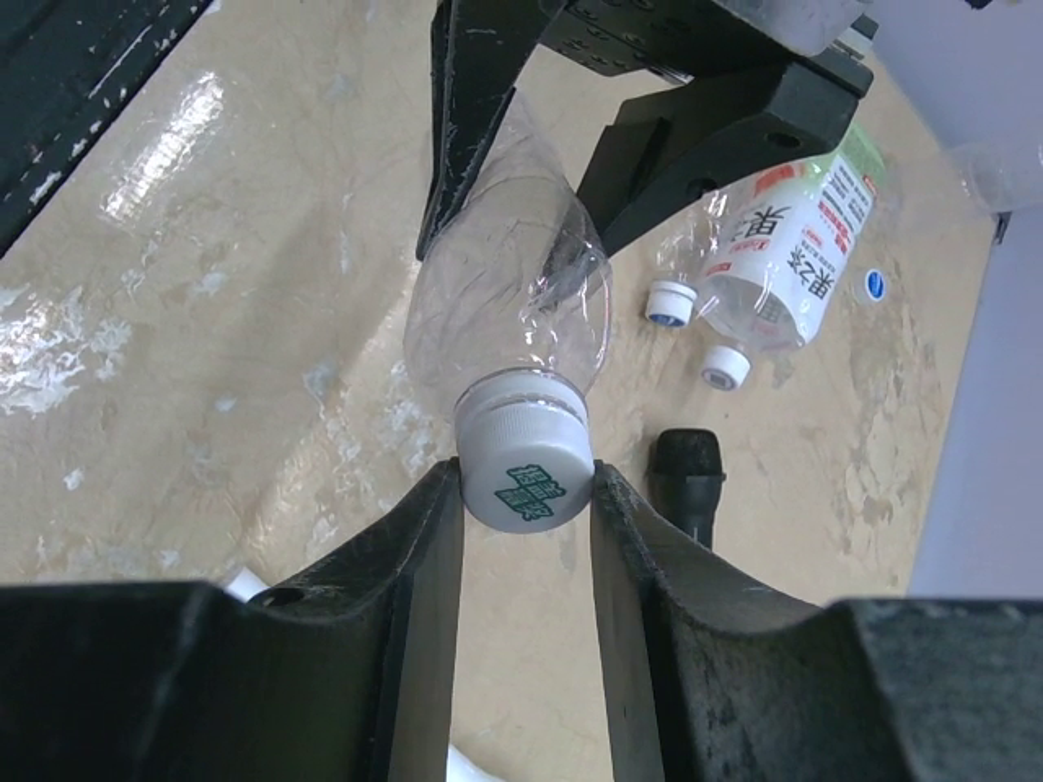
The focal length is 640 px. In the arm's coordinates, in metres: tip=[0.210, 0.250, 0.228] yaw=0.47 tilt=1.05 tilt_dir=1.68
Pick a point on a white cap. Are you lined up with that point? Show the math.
White cap: at (522, 461)
Going straight down, the gripper lands at: (316, 460)
Gap right in the image ≈ -0.010 m (measured in the arm's xy plane; from this camera angle, the point appears right of the landing spot)
Gap up in the image ≈ 0.004 m
Image right, in the arm's axes = (cos(yaw), sin(yaw)) = (cos(0.47), sin(0.47)) = (0.892, 0.453)
Image up, in the arm's axes = (-sin(yaw), cos(yaw)) = (-0.453, 0.892)
Move = gap right × image right + gap up × image up = -0.010 × (0.892, 0.453) + 0.004 × (-0.453, 0.892) = (-0.011, -0.001) m
Goal = tip + move = (0.210, 0.250) + (-0.011, -0.001) = (0.199, 0.249) m
Distance to move = √((-0.011)² + (-0.001)²) = 0.011 m
Lined up (within 0.02 m)? 0.011 < 0.02, so yes
